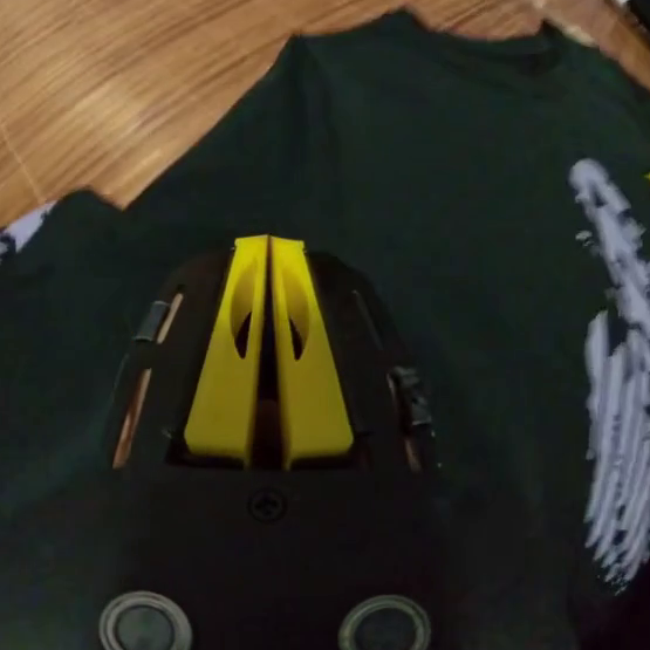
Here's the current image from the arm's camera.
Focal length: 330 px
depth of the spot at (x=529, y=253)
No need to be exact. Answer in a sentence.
The spot at (x=529, y=253) lies at roughly 222 millimetres from the camera.
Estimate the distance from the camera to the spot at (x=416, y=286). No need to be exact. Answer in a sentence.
Along the camera's viewing axis, the spot at (x=416, y=286) is 205 millimetres out.
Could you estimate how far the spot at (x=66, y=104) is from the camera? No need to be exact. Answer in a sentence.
The spot at (x=66, y=104) sits 181 millimetres from the camera.
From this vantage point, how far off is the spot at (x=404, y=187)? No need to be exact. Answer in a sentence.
Along the camera's viewing axis, the spot at (x=404, y=187) is 209 millimetres out.
